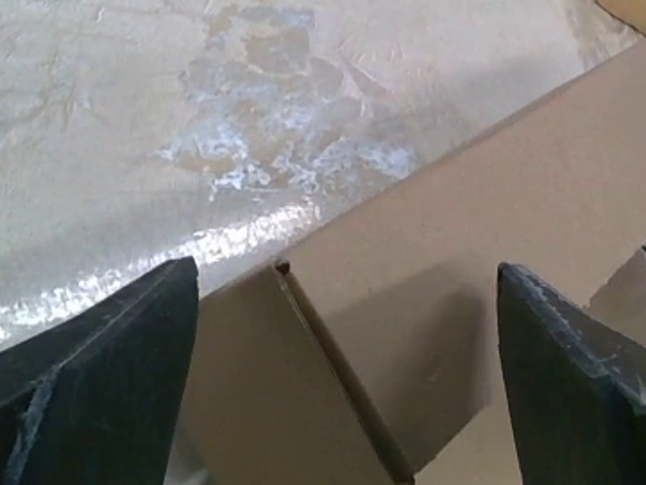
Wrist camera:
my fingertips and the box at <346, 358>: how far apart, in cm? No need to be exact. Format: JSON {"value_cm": 2}
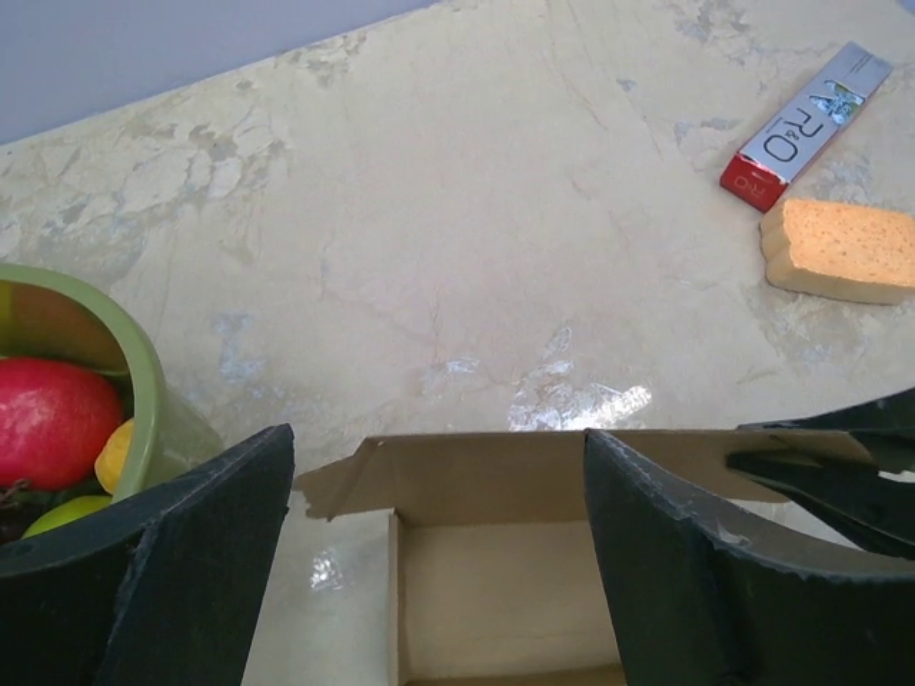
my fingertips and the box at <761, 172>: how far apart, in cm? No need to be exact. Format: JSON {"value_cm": 42}
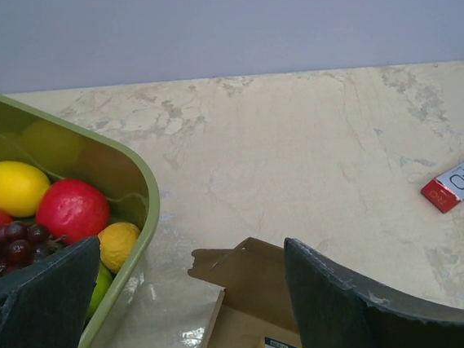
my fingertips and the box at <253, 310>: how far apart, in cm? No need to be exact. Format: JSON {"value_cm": 26}
